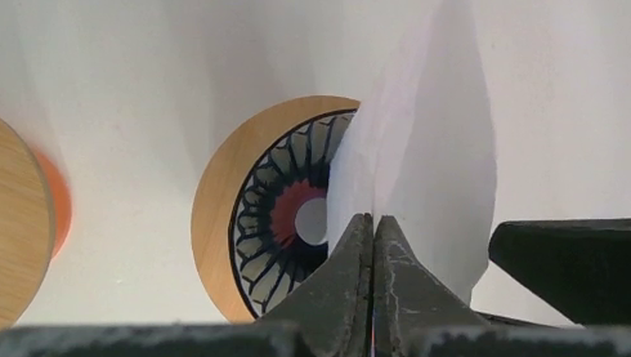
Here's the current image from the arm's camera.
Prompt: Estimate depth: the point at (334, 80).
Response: It's roughly 40.8 centimetres from the lens.

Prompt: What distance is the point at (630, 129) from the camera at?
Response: That's 46.9 centimetres.

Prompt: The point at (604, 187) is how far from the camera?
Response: Around 46.3 centimetres.

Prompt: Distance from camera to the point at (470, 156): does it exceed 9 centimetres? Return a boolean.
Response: true

